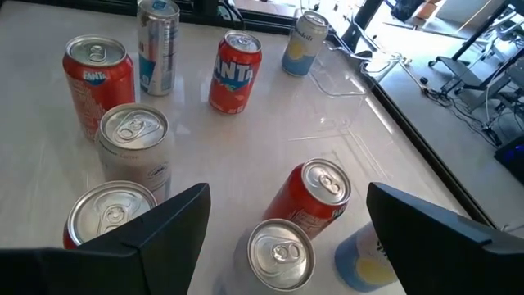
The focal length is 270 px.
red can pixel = (315, 197)
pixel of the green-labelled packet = no green-labelled packet in view
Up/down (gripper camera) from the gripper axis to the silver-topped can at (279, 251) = down
